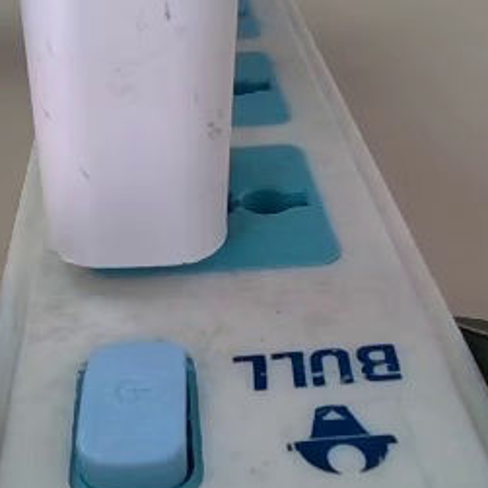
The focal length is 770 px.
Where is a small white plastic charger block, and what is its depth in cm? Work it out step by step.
Position in the image: (125, 32)
Opposite edges: (24, 33), (236, 33)
Apparent size = 236 − 24 = 212 px
Real size ≈ 2.1 cm
Distance from the camera = focal length × real size / apparent size = 770 × 2.1 / 212 = 7.6 cm
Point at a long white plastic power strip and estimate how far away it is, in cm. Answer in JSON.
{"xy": [304, 382], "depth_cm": 7.9}
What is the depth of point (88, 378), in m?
0.077
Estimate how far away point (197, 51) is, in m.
0.076
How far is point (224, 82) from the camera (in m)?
0.080
